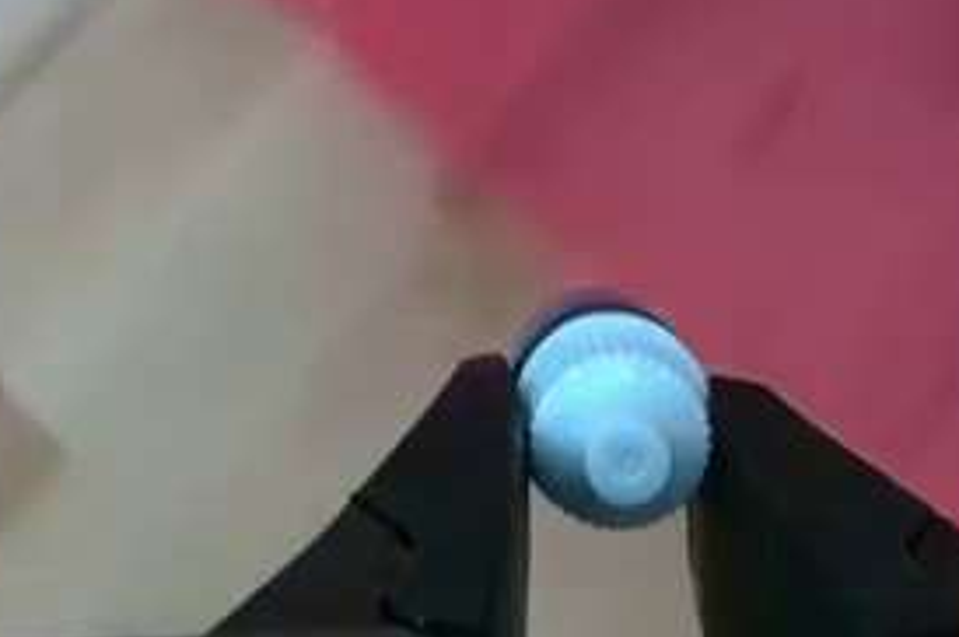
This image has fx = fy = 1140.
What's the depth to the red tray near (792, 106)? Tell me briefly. 10.5in from the camera.
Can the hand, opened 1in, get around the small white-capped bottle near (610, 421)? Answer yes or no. yes
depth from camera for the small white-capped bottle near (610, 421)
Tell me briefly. Estimated at 3.5in.
